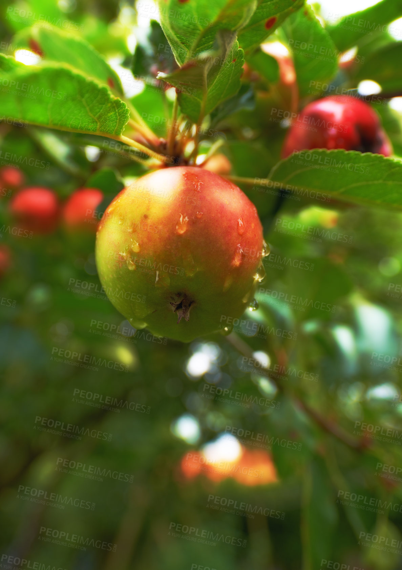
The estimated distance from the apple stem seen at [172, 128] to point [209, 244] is 57 mm.
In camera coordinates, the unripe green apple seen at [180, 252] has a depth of 168 mm.
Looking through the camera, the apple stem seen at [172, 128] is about 203 mm away.
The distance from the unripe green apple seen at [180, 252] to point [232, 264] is 17 mm.
